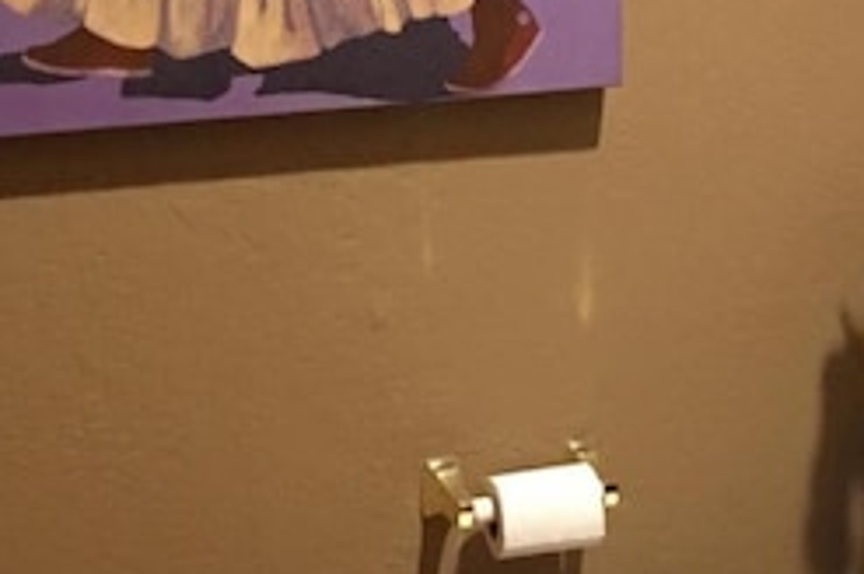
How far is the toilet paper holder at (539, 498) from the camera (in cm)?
231.5
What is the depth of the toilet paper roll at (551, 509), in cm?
228.7
